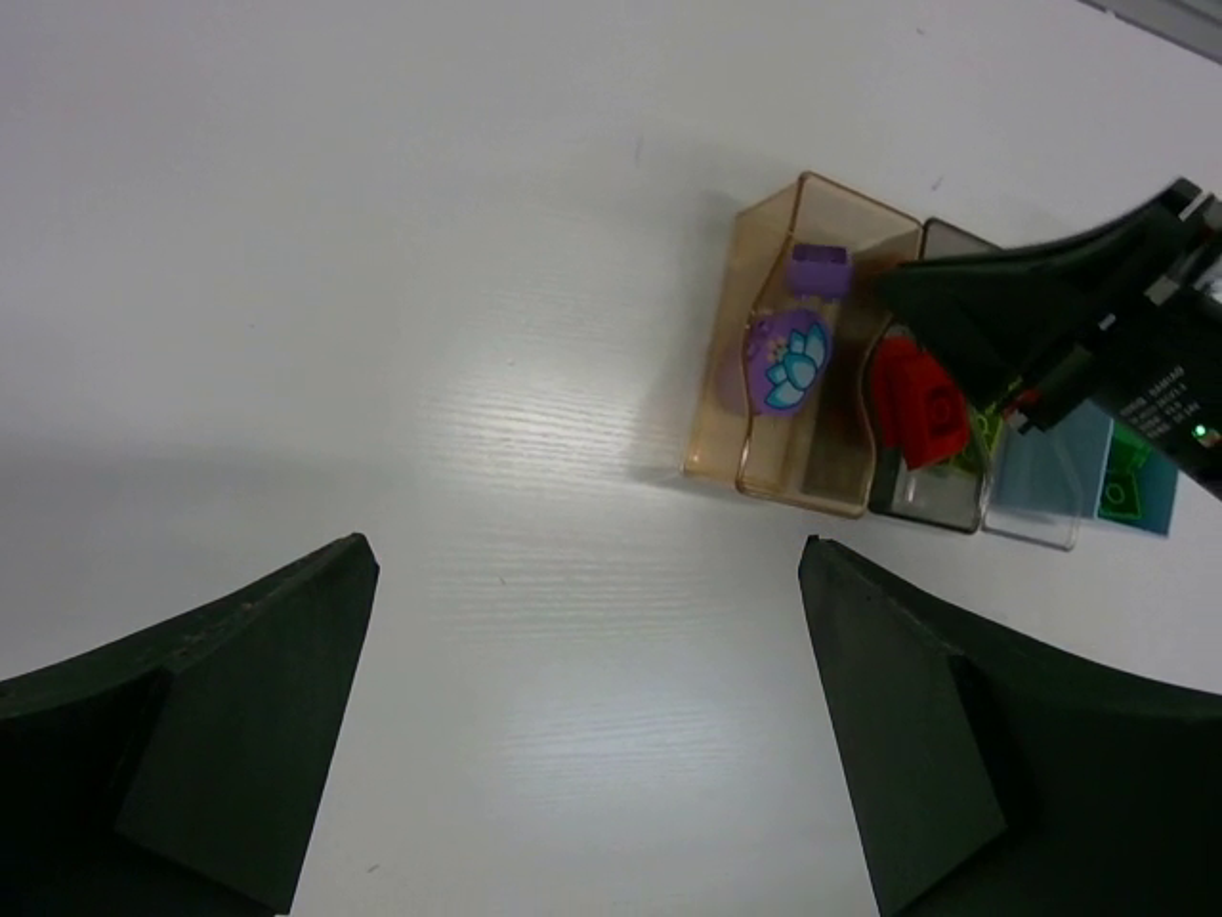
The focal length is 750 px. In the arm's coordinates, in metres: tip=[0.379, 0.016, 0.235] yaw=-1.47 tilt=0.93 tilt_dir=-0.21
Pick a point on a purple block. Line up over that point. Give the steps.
Purple block: at (821, 268)
Where the gripper would land: (422, 498)
Error right in the image ≈ 0.202 m
Error up in the image ≈ 0.118 m
Image right, in the arm's axes = (cos(yaw), sin(yaw)) = (cos(-1.47), sin(-1.47)) = (0.101, -0.995)
Image up, in the arm's axes = (-sin(yaw), cos(yaw)) = (0.995, 0.101)
Move = error right × image right + error up × image up = 0.202 × (0.101, -0.995) + 0.118 × (0.995, 0.101) = (0.138, -0.189) m
Goal = tip + move = (0.379, 0.016) + (0.138, -0.189) = (0.517, -0.173) m
Distance to move = √(0.138² + (-0.189)²) = 0.234 m
Lined up before the move (within 0.02 m)? 0.234 ≥ 0.02, so no
